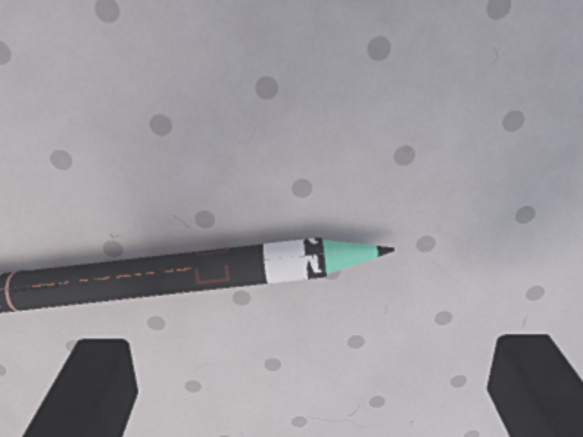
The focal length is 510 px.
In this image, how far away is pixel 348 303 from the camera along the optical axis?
0.118 metres

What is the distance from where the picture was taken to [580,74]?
0.096 m

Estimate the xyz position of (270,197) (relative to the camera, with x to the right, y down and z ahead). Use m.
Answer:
(-0.004, -0.004, 0.105)

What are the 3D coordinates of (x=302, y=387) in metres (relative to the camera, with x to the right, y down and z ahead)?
(0.003, 0.043, 0.129)

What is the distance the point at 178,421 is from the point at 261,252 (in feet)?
0.198

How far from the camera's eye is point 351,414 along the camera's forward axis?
13.4 centimetres

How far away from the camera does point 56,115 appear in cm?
9.5

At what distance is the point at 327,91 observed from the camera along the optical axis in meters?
0.095

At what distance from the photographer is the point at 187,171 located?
0.101 meters

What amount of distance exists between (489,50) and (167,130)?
2.41 inches

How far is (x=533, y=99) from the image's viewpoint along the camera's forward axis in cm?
9.7

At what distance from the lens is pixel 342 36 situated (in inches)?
3.58

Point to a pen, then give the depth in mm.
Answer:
[87, 283], 103 mm
